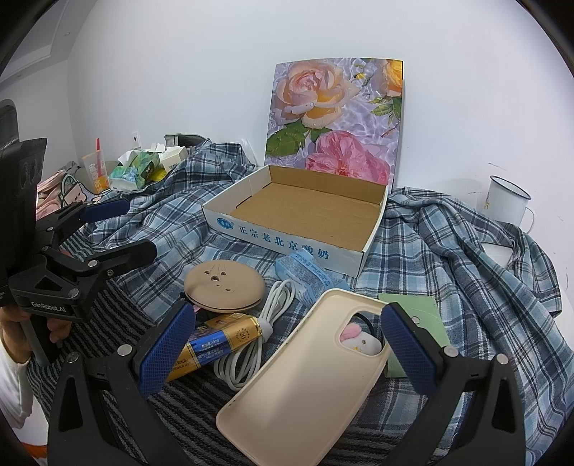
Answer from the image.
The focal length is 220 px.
[INFO] point (257, 262) camera depth: 27 centimeters
[INFO] point (422, 279) camera depth: 22 centimeters
[INFO] point (460, 198) camera depth: 41 centimeters
